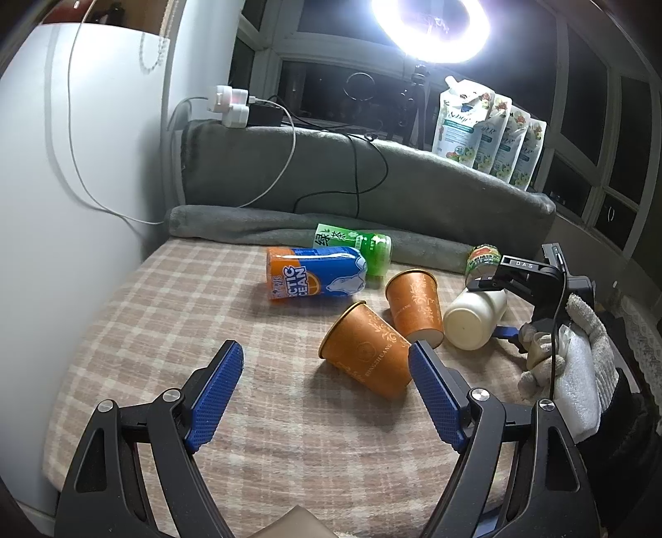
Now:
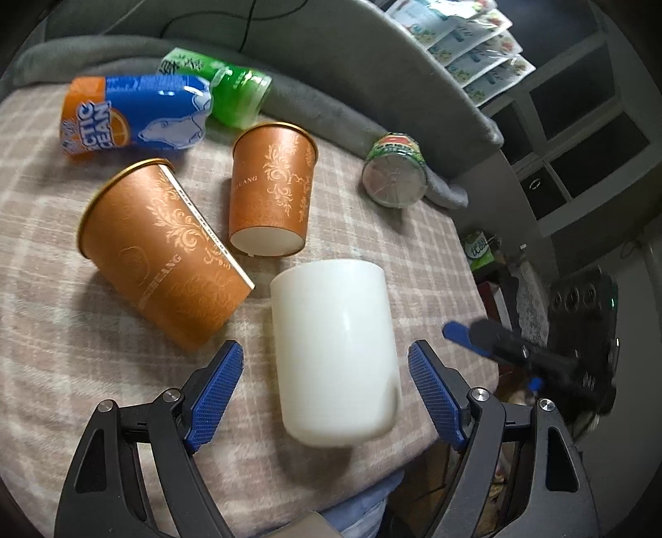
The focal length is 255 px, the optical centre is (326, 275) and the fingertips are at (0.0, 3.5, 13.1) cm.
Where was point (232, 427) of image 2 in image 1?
[414, 448]
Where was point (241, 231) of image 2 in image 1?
[410, 335]
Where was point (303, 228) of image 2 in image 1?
[442, 327]
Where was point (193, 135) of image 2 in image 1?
[359, 286]
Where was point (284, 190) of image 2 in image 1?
[427, 309]
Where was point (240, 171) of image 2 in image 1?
[397, 303]
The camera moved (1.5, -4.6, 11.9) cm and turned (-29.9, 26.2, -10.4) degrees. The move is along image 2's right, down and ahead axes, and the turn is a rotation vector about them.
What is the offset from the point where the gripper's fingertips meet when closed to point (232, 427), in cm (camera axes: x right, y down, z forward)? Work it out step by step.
Same point in image 1: (414, 448)
Lens distortion: too large to triangulate
Estimated depth ≈ 12.3 cm
Right of the camera ≈ -5.5 cm
Down from the camera ≈ 9.0 cm
From the fingertips = (right, down, depth) - fingertips = (-5.5, 9.0, 12.3) - (0.0, 3.5, 13.1) = (-5.5, 5.5, -0.8) cm
Is that point where the fingertips would close? no
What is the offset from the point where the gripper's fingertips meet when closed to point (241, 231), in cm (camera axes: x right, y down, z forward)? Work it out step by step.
Same point in image 1: (410, 335)
Lens distortion: too large to triangulate
Estimated depth ≈ 14.8 cm
Right of the camera ≈ -5.1 cm
Down from the camera ≈ -2.6 cm
From the fingertips = (right, down, depth) - fingertips = (-5.1, -2.6, 14.8) - (0.0, 3.5, 13.1) = (-5.1, -6.1, 1.7) cm
Is that point where the fingertips would close? no
